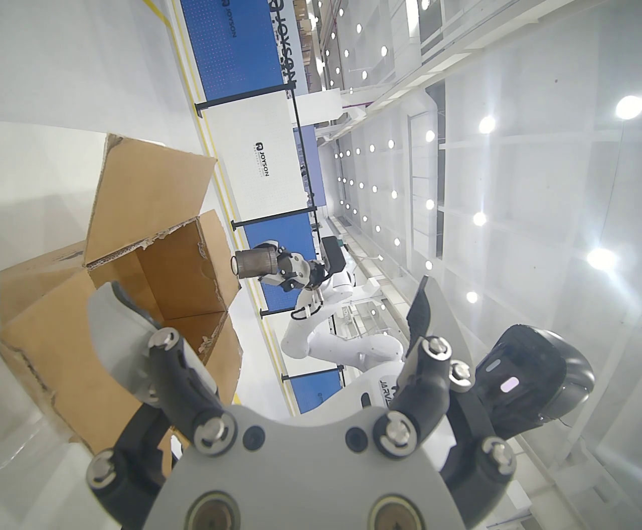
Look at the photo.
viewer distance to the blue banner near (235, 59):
2.39 m
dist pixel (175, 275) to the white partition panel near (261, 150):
2.66 m
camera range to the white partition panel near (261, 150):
2.78 m
